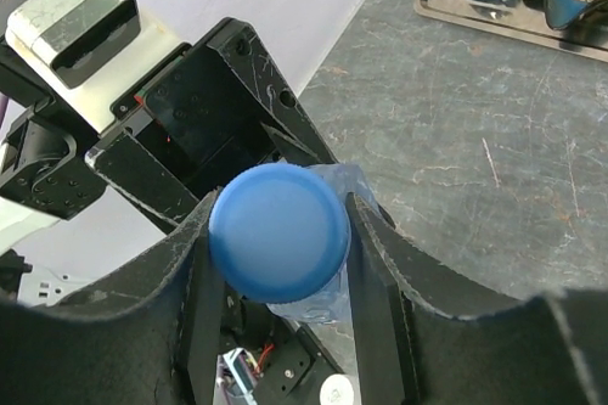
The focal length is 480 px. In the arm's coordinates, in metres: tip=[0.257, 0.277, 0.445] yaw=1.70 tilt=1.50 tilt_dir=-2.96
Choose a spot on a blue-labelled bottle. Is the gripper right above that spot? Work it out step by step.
Blue-labelled bottle: at (279, 219)
Spot straight below the gripper: (593, 369)
Error right in the picture ≈ 0.018 m (measured parallel to the ground, though from here the point appears left of the landing spot)
Error up in the picture ≈ -0.020 m (measured parallel to the ground, though from here the point appears above the landing spot)
Picture right, in the arm's axes = (cos(yaw), sin(yaw)) = (cos(1.70), sin(1.70)) = (-0.129, 0.992)
Picture up, in the arm's axes = (-sin(yaw), cos(yaw)) = (-0.992, -0.129)
Move = error right × picture right + error up × picture up = 0.018 × (-0.129, 0.992) + (-0.020) × (-0.992, -0.129) = (0.018, 0.020) m
Target = tip + move = (0.257, 0.277) + (0.018, 0.020) = (0.275, 0.297) m
Length of the move = √(0.018² + 0.020²) = 0.027 m
Lined up (within 0.02 m)? 0.027 ≥ 0.02, so no
